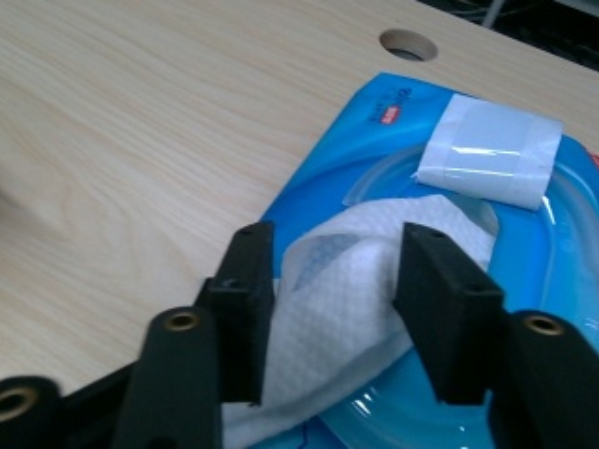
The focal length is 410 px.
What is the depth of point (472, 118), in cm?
14.0
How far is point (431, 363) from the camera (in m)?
0.077
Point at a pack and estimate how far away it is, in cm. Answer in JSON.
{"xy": [555, 232], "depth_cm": 11.8}
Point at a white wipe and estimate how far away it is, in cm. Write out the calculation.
Position in the image: (341, 281)
Edges: (293, 244), (387, 365)
Apparent size = √((387 - 293)² + (365 - 244)²) = 153 px
Real size ≈ 3.5 cm
Distance from the camera = focal length × real size / apparent size = 410 × 3.5 / 153 = 9.4 cm
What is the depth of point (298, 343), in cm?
8.9
